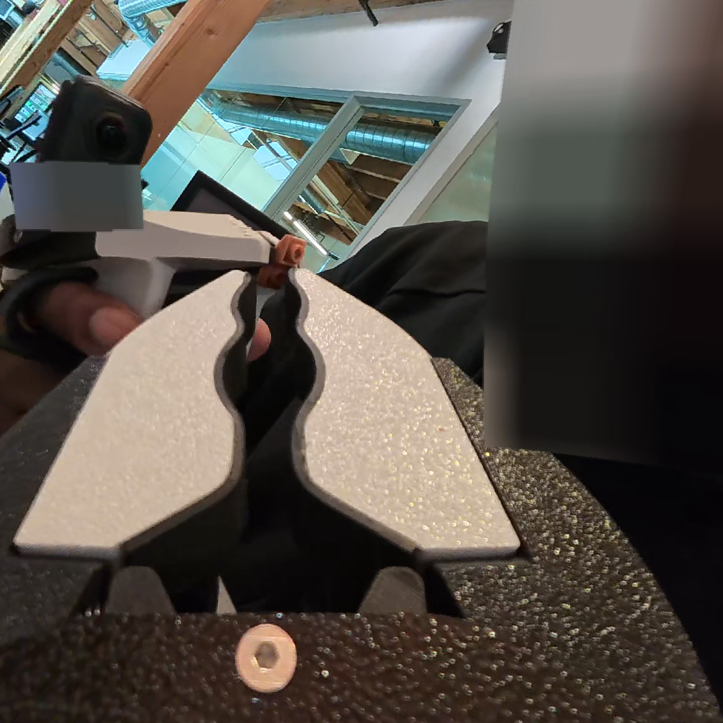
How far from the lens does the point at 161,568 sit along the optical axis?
0.07 metres

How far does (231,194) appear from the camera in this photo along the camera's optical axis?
0.91 metres

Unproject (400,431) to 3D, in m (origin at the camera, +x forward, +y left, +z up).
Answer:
(0.083, -0.005, -0.010)

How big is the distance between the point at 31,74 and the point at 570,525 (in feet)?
19.80

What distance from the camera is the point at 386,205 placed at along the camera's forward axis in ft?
8.28

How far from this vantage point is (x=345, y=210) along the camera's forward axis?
15.120 feet

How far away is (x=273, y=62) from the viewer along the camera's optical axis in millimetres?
3813

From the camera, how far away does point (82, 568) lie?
5.8cm

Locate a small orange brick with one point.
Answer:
(274, 278)

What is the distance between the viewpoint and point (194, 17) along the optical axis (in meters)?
1.42

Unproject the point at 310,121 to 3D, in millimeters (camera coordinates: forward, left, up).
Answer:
(4056, 465, 2059)

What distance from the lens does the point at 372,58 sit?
3.21 m

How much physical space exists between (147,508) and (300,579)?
0.756ft

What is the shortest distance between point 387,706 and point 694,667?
1.37 inches
